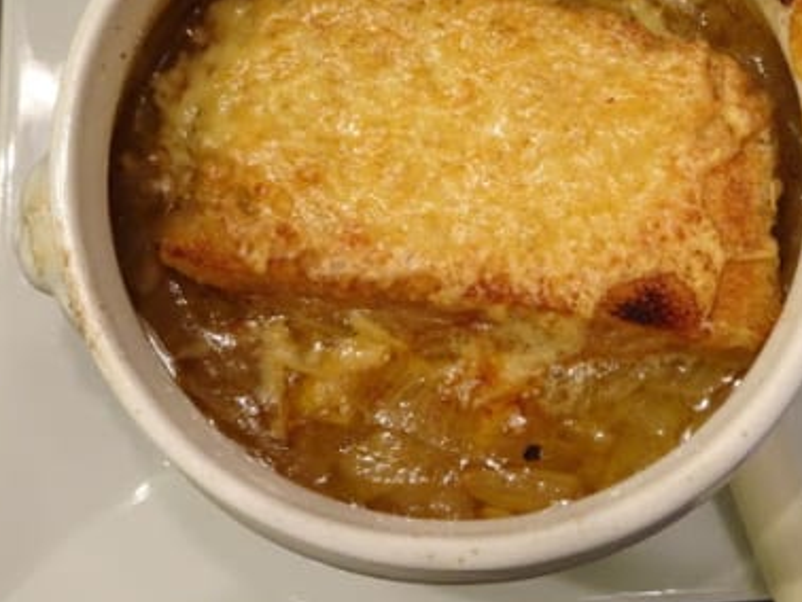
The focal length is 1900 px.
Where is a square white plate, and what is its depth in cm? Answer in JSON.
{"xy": [41, 378], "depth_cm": 40.6}
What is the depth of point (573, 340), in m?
0.371
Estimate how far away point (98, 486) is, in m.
0.403
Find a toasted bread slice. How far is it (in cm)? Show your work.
Pixel: (467, 155)
Endpoints: (158, 96), (773, 210)
Span in the image = √((773 - 158)² + (210 - 96)²) = 625 px
True span ≈ 12.2 cm
Distance from the camera = focal length · true span / span in the image = 1900 · 12.2 / 625 = 37.1 cm
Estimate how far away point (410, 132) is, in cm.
36.7
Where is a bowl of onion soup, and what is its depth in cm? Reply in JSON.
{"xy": [452, 181], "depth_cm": 36.5}
